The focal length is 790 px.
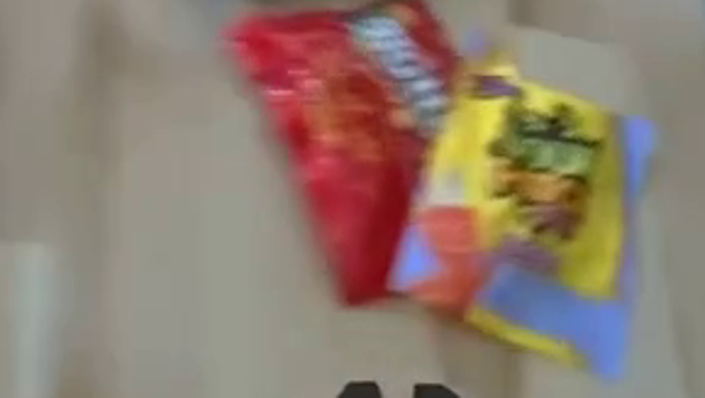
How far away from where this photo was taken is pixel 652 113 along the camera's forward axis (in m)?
0.273

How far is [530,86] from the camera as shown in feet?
0.766

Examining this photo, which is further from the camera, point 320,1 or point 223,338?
point 320,1

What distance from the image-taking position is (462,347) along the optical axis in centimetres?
20.7

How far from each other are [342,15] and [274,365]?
100mm

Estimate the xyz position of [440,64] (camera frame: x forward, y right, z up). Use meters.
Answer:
(0.236, 0.025, 0.038)

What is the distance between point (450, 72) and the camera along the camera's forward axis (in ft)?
0.774

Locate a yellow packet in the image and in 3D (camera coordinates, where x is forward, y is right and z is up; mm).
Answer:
[535, 206], at (219, 50, -3)

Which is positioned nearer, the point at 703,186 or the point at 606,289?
the point at 606,289

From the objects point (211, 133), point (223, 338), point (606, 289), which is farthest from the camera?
point (606, 289)

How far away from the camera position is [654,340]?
0.763 ft

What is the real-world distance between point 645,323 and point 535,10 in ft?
0.356

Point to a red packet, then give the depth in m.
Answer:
(364, 135), 0.211 m

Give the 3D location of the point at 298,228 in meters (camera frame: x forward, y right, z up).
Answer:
(0.204, -0.014, -0.008)

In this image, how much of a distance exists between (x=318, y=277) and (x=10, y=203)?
75 mm

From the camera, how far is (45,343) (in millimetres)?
168

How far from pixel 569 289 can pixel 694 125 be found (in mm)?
93

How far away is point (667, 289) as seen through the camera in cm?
24.3

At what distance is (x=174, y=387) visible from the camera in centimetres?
17.5
